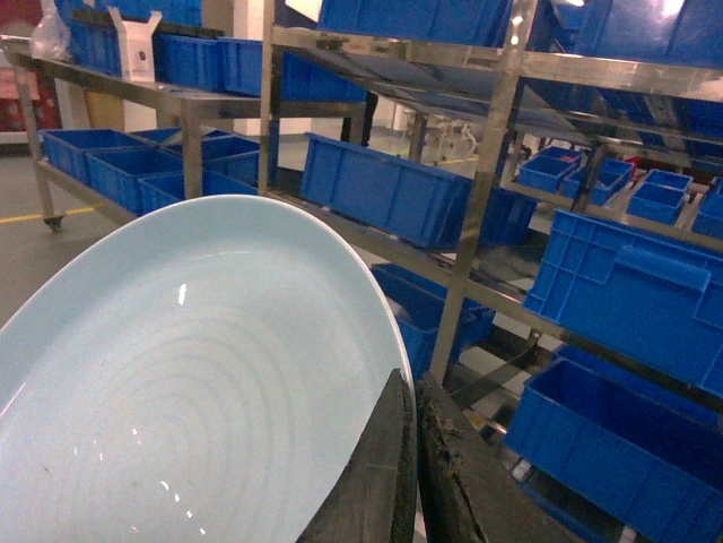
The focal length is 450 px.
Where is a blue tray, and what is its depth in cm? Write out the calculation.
Location: (641, 293)
Edges: (621, 352), (663, 237)
Size in the image = sqrt((663 - 621)**2 + (352 - 237)**2) = 122 px
Physical size ~ 17.3 cm
Depth = focal length * physical size / size in the image = 450 * 17.3 / 122 = 63.8 cm
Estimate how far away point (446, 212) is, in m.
1.031
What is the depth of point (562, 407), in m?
1.000
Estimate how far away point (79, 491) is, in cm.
14.3
